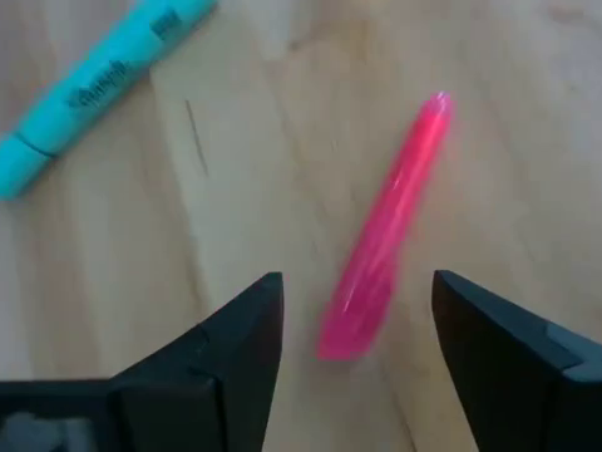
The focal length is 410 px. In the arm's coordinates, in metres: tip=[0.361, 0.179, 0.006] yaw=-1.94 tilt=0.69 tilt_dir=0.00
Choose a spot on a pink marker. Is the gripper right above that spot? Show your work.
Pink marker: at (383, 232)
Spot straight below the gripper: (377, 297)
Gap right in the image ≈ 0.003 m
Gap up in the image ≈ 0.019 m
Image right, in the arm's axes = (cos(yaw), sin(yaw)) = (cos(-1.94), sin(-1.94)) = (-0.361, -0.933)
Image up, in the arm's axes = (-sin(yaw), cos(yaw)) = (0.933, -0.361)
Move = gap right · image right + gap up · image up = 0.003 · (-0.361, -0.933) + 0.019 · (0.933, -0.361) = (0.017, -0.010) m
New position = tip + move = (0.361, 0.179) + (0.017, -0.010) = (0.378, 0.169) m
Length of the move = √(0.017² + (-0.010)²) = 0.01972 m
Lined up (within 0.02 m)? 0.01972 < 0.02, so yes
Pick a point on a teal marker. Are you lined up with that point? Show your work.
Teal marker: at (85, 93)
Spot straight below the gripper: (377, 297)
Gap right in the image ≈ -0.108 m
Gap up in the image ≈ 0.078 m
Image right, in the arm's axes = (cos(yaw), sin(yaw)) = (cos(-1.94), sin(-1.94)) = (-0.361, -0.933)
Image up, in the arm's axes = (-sin(yaw), cos(yaw)) = (0.933, -0.361)
Move = gap right · image right + gap up · image up = -0.108 · (-0.361, -0.933) + 0.078 · (0.933, -0.361) = (0.112, 0.073) m
New position = tip + move = (0.361, 0.179) + (0.112, 0.073) = (0.473, 0.252) m
Length of the move = √(0.112² + 0.073²) = 0.134 m
Lined up (within 0.02 m)? 0.134 ≥ 0.02, so no
